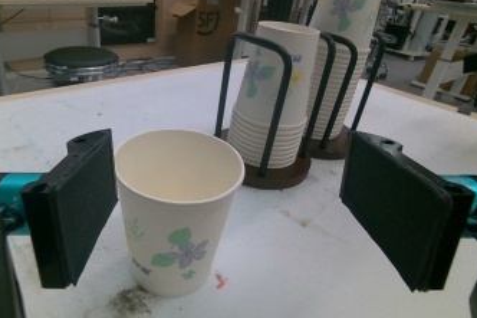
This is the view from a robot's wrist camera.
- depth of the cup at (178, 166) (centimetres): 20.1
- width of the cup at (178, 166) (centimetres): 5.4
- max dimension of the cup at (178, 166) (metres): 0.099
